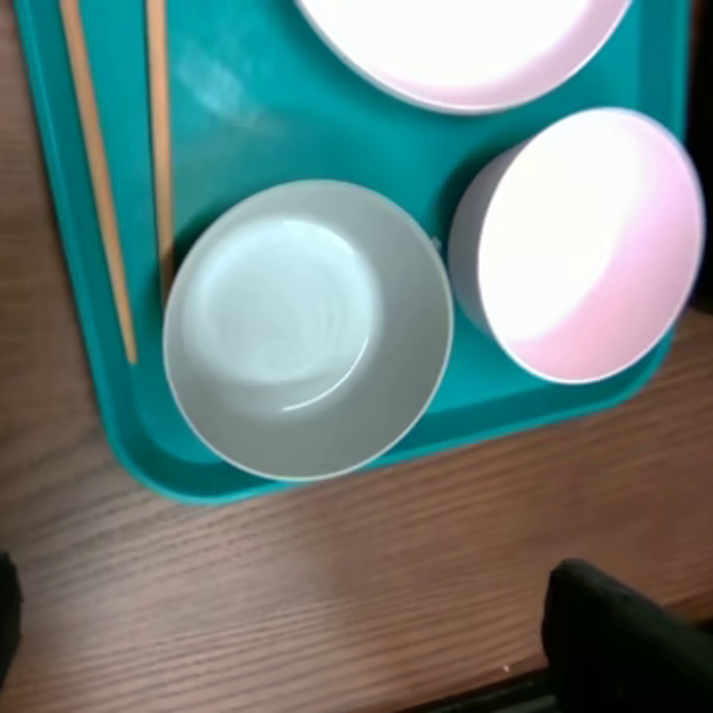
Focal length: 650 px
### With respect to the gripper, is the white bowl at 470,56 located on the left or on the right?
Should be right.

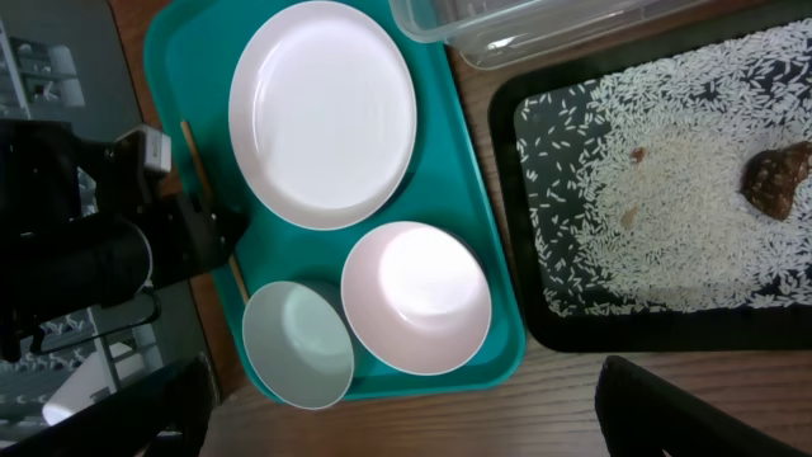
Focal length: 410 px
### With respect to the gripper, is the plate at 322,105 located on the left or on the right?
Should be left.

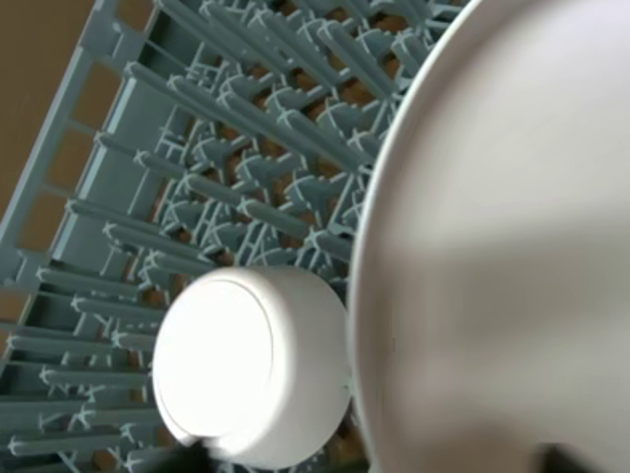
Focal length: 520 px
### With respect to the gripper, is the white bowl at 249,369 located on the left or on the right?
Should be left.

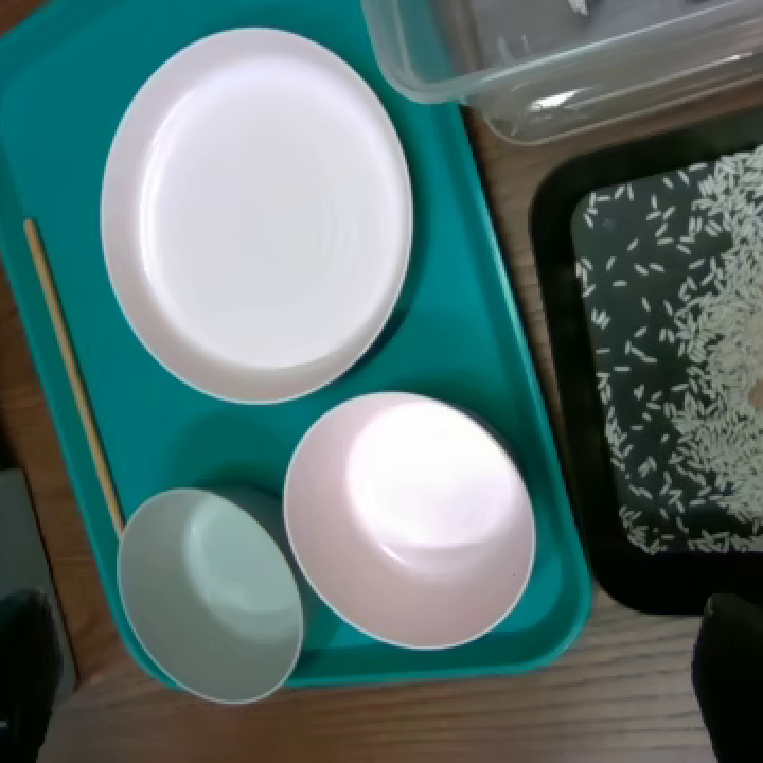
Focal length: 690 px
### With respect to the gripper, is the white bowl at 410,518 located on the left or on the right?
Should be right.

